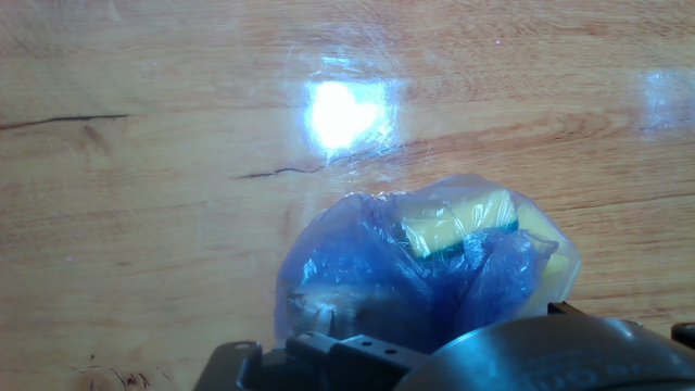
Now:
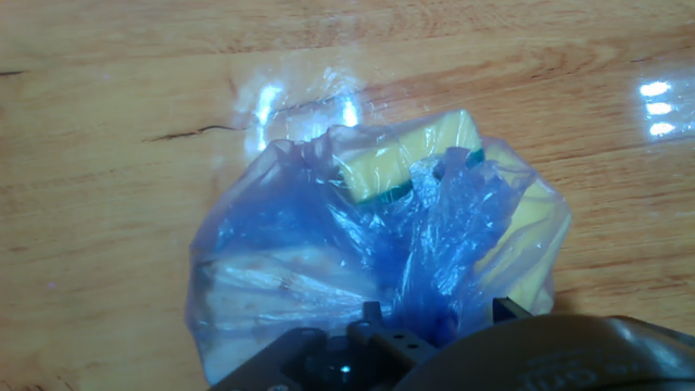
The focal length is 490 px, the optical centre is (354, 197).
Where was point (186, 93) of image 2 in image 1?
[265, 140]
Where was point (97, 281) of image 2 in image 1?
[189, 292]
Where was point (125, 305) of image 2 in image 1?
[211, 312]
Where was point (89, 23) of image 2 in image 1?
[185, 76]
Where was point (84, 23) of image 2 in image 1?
[180, 76]
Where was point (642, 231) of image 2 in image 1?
[637, 271]
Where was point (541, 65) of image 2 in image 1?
[563, 129]
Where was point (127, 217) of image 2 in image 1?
[214, 241]
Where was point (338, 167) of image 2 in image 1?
[405, 231]
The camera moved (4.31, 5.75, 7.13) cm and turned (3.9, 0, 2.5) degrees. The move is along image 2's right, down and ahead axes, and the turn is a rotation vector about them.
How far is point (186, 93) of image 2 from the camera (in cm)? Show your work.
Match in image 1: (265, 140)
Lens distortion: small
With the camera's turn undone = (265, 140) rotated by (-3.9, 0, -2.5) degrees = (264, 177)
Shift in y = 177 − 93 = 84 px
Pixels from centre = 177 − 197 = -20 px
Depth = (focal length × move down − pixels from centre × move ahead) ÷ shift = (490 × 5.75 − (-20) × 7.13) ÷ 84 = (2817.5 − (-142.6)) ÷ 84 = 2960.1 ÷ 84 = 35.2 cm
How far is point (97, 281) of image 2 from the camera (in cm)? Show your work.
Match in image 1: (189, 292)
Lens distortion: small
With the camera's turn undone = (189, 292) rotated by (-3.9, 0, -2.5) degrees = (191, 334)
Shift in x = 191 − 97 = 94 px
Pixels from centre = 191 − 354 = -163 px
Depth = (focal length × move right − pixels from centre × move ahead) ÷ shift = (490 × 4.31 − (-163) × 7.13) ÷ 94 = (2111.9 − (-1162.19)) ÷ 94 = 3274.09 ÷ 94 = 34.8 cm
